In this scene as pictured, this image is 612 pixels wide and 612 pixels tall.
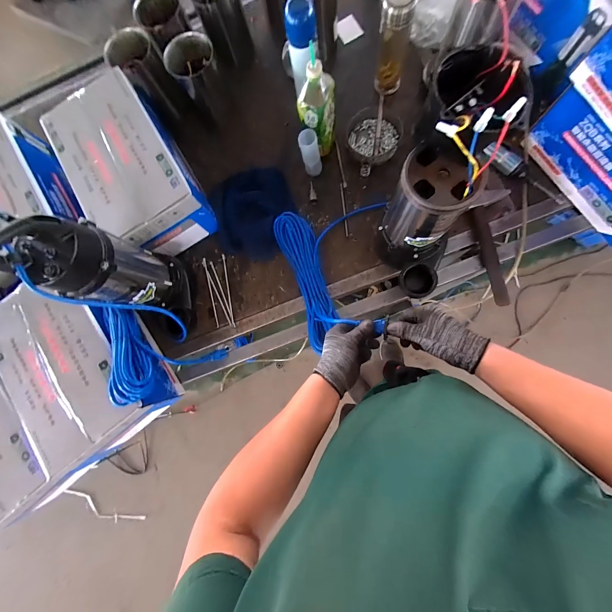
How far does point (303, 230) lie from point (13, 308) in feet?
2.180

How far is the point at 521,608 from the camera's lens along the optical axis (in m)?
0.156

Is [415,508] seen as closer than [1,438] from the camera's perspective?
Yes

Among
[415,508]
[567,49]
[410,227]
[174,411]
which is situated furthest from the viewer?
[174,411]

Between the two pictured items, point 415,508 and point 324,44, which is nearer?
point 415,508

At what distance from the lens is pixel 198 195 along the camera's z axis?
2.132 feet

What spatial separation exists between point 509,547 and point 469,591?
4.2 centimetres

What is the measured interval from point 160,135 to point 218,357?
0.537 metres

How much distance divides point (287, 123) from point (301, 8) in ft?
0.793

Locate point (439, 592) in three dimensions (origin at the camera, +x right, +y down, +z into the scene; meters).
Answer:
(0.084, 0.180, 0.172)

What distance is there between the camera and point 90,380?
1.821ft

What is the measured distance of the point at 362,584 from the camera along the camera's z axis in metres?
0.186

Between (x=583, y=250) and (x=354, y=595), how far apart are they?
1.928 meters

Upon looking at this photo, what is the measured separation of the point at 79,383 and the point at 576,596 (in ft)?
2.369

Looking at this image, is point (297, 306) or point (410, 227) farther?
point (297, 306)

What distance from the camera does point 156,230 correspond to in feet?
2.044

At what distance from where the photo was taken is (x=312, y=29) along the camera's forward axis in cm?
56.7

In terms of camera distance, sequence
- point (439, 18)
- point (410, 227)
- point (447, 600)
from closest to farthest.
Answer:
point (447, 600) → point (410, 227) → point (439, 18)

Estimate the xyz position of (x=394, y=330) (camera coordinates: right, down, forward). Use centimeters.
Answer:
(15.1, 4.2, 46.6)

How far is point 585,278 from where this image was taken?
1.533 m

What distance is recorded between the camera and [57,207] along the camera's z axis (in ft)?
2.200

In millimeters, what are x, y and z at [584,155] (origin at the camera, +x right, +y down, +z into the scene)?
(588, -319, 578)

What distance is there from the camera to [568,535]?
0.183m
